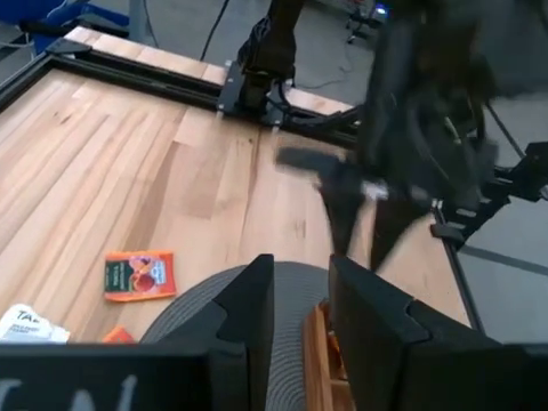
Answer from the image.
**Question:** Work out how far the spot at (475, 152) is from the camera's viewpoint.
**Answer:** 25.3 cm.

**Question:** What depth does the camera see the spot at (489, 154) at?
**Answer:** 26.1 cm.

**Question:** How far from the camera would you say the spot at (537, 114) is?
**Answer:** 364.2 cm.

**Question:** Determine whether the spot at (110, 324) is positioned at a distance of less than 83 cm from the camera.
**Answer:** Yep.

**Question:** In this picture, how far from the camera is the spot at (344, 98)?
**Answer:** 285.3 cm.

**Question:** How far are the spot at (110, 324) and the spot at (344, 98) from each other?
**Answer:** 274.4 cm.

